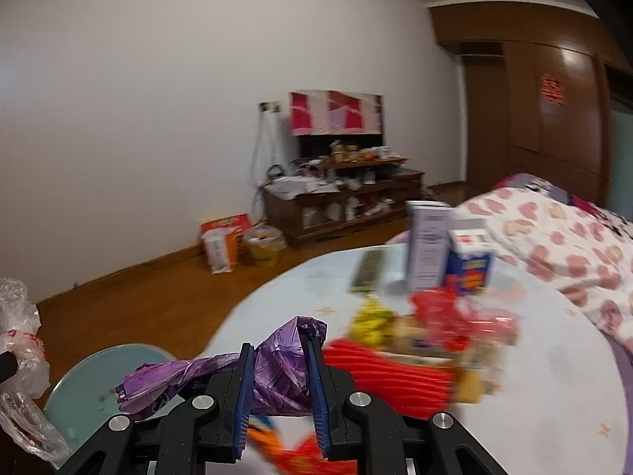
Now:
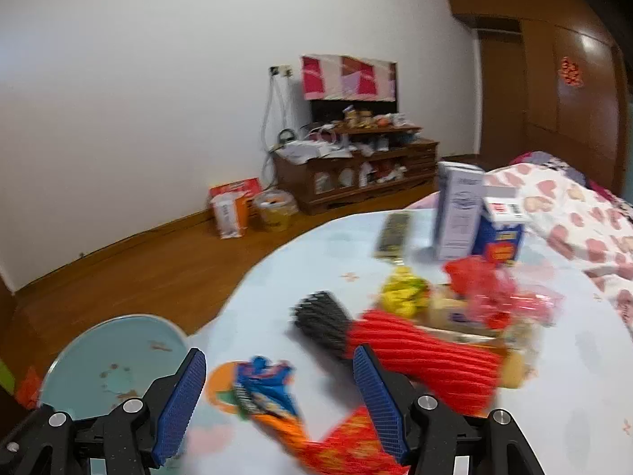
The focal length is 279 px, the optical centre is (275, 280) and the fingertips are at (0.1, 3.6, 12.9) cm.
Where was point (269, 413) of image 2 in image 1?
[250, 426]
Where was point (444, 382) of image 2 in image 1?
[396, 397]
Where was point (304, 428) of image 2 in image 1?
[279, 439]
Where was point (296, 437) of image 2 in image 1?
[273, 446]
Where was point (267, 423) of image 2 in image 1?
[249, 435]
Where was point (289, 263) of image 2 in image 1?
[272, 299]
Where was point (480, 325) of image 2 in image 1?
[441, 349]
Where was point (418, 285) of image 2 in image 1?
[386, 316]
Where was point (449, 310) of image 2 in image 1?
[412, 337]
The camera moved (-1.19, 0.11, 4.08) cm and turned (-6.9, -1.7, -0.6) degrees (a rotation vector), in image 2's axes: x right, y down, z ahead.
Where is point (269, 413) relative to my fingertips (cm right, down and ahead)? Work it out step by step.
Match in image 1: (250, 426)
Lens distortion: too large to triangulate
Depth ≈ 18.8 cm
Right of the camera ≈ -0.4 cm
Down from the camera ≈ 9.7 cm
From the fingertips = (right, down, depth) − fingertips = (-0.4, 9.7, 18.8) − (0.1, 3.6, 12.9) = (-0.5, 6.1, 5.9) cm
Between the fingers? no
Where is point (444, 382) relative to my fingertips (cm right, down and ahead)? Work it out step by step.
Match in image 1: (396, 397)
Lens distortion: too large to triangulate
Depth ≈ 14.4 cm
Right of the camera ≈ 10.6 cm
Down from the camera ≈ 6.4 cm
From the fingertips = (right, down, depth) − fingertips = (10.6, 6.4, 14.4) − (0.1, 3.6, 12.9) = (10.5, 2.8, 1.5) cm
Between the fingers? no
